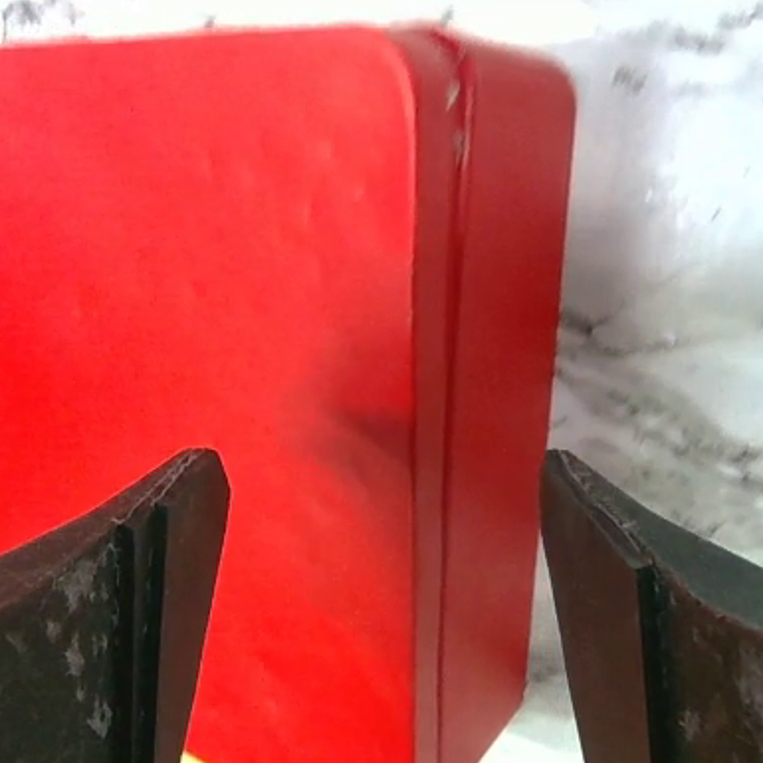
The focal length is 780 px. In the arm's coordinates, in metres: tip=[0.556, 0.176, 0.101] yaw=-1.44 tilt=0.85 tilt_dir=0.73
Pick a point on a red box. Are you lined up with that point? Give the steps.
Red box: pixel (316, 217)
Going straight down, the gripper lands at: (406, 454)
Gap right in the image ≈ -0.015 m
Gap up in the image ≈ 0.047 m
Image right, in the arm's axes = (cos(yaw), sin(yaw)) = (cos(-1.44), sin(-1.44)) = (0.130, -0.991)
Image up, in the arm's axes = (-sin(yaw), cos(yaw)) = (0.991, 0.130)
Move = gap right * image right + gap up * image up = -0.015 * (0.130, -0.991) + 0.047 * (0.991, 0.130) = (0.045, 0.021) m
Goal = tip + move = (0.556, 0.176) + (0.045, 0.021) = (0.601, 0.197) m
Length of the move = sqrt(0.045^2 + 0.021^2) = 0.050 m
Lined up (within 0.02 m)? 0.050 >= 0.02, so no
